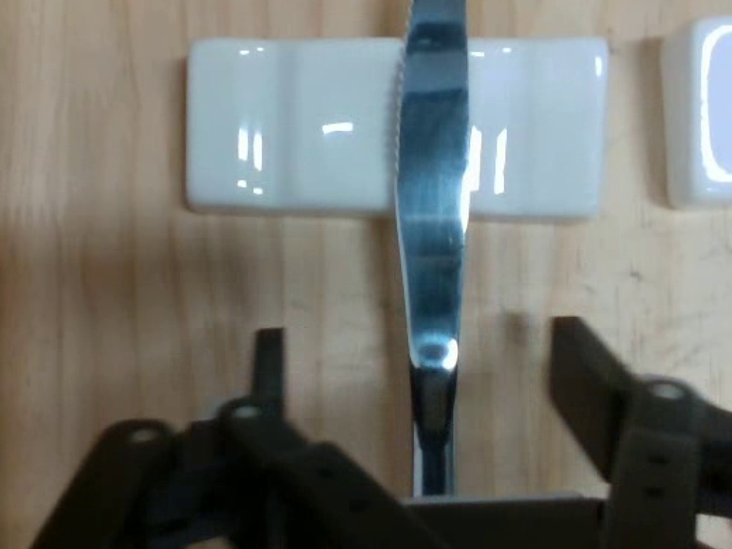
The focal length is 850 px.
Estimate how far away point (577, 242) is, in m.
0.22
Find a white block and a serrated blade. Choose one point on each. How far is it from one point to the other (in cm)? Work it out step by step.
White block: at (696, 57), depth ~ 20.3 cm
Serrated blade: at (432, 130), depth ~ 20.5 cm
Difference in the image plane ~ 6.4 cm
Depth difference = 20.5 - 20.3 = 0.2 cm
Total distance = sqrt(difference in the image plane**2 + depth difference**2) = sqrt(6.4**2 + 0.2**2) = 6.4 cm
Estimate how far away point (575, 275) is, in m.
0.22
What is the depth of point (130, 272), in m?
0.23
